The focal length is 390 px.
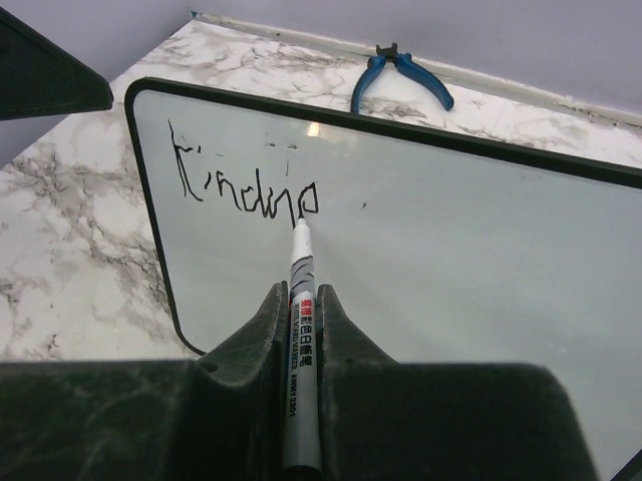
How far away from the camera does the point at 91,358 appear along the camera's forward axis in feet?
1.112

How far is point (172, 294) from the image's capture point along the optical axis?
287 mm

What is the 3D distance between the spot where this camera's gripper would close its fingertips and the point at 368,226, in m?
0.055

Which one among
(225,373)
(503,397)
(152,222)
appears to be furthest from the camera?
(152,222)

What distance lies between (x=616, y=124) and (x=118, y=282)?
0.557 metres

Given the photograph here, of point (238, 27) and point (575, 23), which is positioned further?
point (238, 27)

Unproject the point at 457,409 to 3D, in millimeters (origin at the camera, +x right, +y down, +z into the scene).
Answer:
(11, 14, 32)

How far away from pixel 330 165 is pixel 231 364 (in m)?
0.119

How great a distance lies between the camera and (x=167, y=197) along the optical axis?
0.235 meters

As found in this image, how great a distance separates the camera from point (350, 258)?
0.664 ft

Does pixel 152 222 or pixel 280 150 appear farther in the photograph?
pixel 152 222

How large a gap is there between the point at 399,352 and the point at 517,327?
0.067m

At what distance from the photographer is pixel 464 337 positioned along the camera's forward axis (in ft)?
0.652

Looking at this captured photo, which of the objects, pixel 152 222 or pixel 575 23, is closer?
pixel 152 222

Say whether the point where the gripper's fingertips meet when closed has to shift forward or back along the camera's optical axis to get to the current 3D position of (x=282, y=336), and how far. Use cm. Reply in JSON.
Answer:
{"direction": "back", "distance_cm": 5.0}

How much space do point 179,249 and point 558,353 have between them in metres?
0.222

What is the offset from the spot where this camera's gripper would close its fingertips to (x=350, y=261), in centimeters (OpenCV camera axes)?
(1.9, -1.0, 5.4)

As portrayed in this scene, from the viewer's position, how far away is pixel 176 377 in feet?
0.131

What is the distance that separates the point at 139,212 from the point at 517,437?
1.484 ft

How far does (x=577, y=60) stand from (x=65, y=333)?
0.608 m

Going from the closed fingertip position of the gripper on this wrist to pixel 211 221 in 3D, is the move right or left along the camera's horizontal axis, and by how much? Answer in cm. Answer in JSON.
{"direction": "left", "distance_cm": 6.0}

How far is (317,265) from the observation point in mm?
214

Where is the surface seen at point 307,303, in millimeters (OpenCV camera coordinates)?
(-6, 20, 129)

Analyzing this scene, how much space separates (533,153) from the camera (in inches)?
5.63

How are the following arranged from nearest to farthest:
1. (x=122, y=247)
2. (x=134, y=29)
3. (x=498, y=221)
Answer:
(x=498, y=221)
(x=122, y=247)
(x=134, y=29)

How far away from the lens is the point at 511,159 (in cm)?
14.7

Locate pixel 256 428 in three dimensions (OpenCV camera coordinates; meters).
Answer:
(-0.011, 0.031, 0.065)
